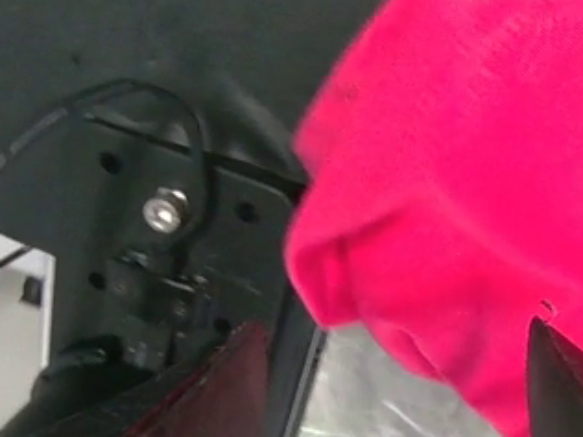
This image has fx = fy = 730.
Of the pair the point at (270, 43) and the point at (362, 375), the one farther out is the point at (362, 375).
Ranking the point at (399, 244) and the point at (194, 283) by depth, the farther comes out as the point at (194, 283).
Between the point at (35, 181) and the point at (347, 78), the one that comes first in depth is the point at (347, 78).
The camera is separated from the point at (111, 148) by 8.4 inches.
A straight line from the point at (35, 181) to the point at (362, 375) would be 4.4 inches long.
